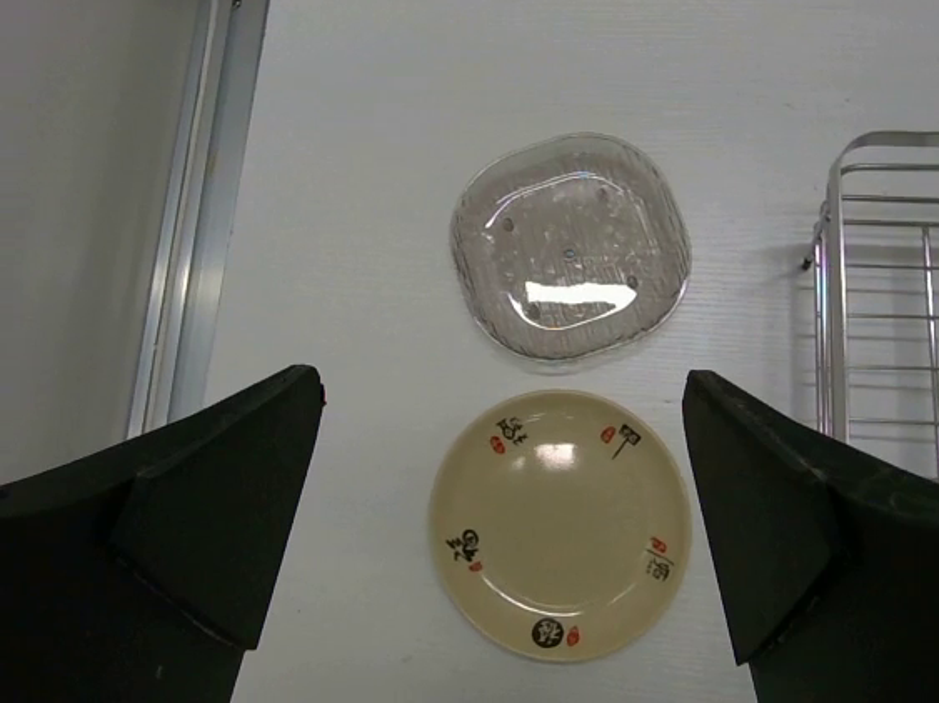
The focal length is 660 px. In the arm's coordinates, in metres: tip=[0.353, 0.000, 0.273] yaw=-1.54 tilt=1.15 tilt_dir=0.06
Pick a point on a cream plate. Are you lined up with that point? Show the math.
Cream plate: pixel (562, 522)
Spot straight below the gripper: (545, 448)
Error right in the image ≈ 0.010 m
Error up in the image ≈ -0.043 m
Image right, in the arm's axes = (cos(yaw), sin(yaw)) = (cos(-1.54), sin(-1.54)) = (0.031, -1.000)
Image up, in the arm's axes = (-sin(yaw), cos(yaw)) = (1.000, 0.031)
Move = error right × image right + error up × image up = 0.010 × (0.031, -1.000) + (-0.043) × (1.000, 0.031) = (-0.043, -0.011) m
New position = tip + move = (0.353, 0.000) + (-0.043, -0.011) = (0.310, -0.011) m
Distance to move = √((-0.043)² + (-0.011)²) = 0.044 m
Lined up (within 0.02 m)? 0.044 ≥ 0.02, so no
